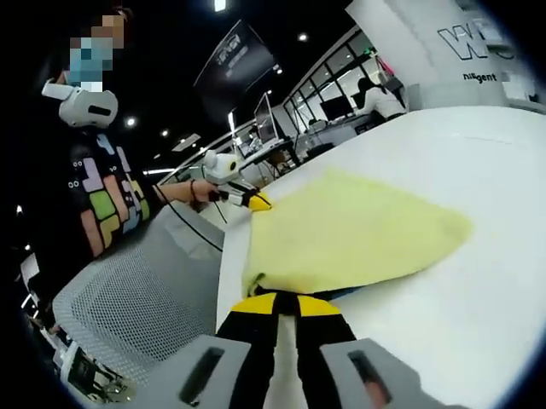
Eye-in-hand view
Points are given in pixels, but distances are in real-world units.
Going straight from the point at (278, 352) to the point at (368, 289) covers 8.9 cm.
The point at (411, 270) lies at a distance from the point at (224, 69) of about 102.8 cm.
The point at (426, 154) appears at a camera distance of 25.7 cm.
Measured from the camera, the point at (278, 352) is 11.1 cm away.
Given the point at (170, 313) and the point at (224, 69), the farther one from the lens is the point at (224, 69).
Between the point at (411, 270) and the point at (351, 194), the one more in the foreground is the point at (411, 270).
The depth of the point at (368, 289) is 12.6 cm.
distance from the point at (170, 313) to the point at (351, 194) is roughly 32.6 cm
